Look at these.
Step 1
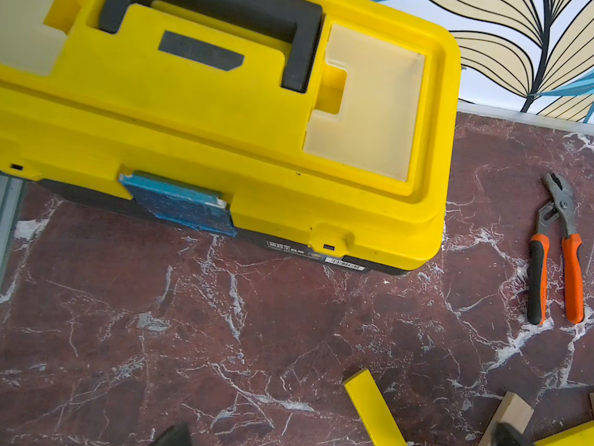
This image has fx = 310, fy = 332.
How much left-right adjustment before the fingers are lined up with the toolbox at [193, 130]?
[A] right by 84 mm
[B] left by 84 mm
B
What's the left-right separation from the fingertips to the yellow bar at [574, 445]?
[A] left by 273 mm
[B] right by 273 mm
B
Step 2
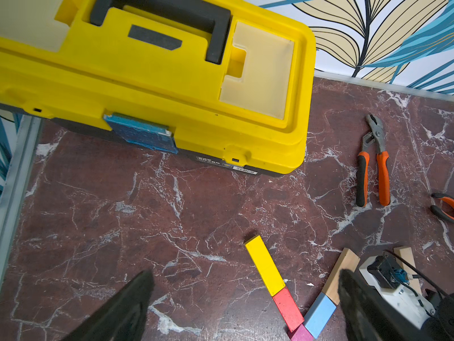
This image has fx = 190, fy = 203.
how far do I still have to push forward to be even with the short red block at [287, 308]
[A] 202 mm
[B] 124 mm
B
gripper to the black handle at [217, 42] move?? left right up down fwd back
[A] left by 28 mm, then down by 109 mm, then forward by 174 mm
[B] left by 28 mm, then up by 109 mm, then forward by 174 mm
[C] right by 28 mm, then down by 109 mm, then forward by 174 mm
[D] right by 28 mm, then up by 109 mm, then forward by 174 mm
B
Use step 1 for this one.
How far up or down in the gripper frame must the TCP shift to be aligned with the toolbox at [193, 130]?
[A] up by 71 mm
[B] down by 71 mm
A
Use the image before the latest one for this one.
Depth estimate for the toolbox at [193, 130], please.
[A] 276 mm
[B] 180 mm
B
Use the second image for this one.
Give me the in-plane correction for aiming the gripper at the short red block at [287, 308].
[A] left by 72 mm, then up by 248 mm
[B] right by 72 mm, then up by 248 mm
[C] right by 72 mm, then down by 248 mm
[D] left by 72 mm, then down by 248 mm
C
